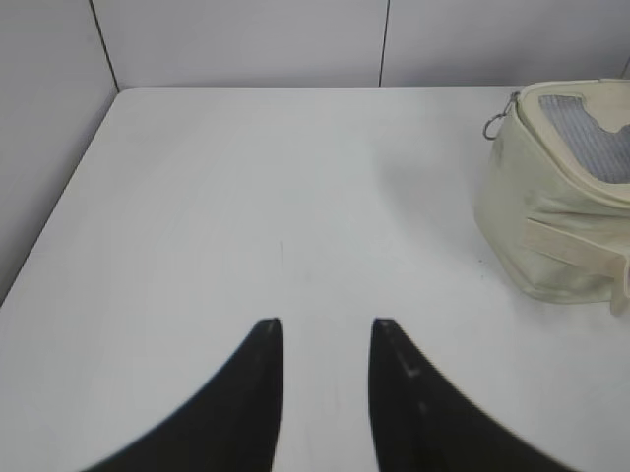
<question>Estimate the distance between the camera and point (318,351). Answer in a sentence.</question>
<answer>Point (318,351) lies at roughly 365 millimeters from the camera.</answer>
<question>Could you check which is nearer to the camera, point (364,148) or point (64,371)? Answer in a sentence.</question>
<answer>Weighing point (364,148) against point (64,371) for camera distance, the nearer is point (64,371).</answer>
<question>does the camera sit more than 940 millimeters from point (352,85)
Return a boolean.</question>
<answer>False</answer>
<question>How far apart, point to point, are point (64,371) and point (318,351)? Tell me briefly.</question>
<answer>Straight-line distance, point (64,371) to point (318,351): 184 millimeters.</answer>
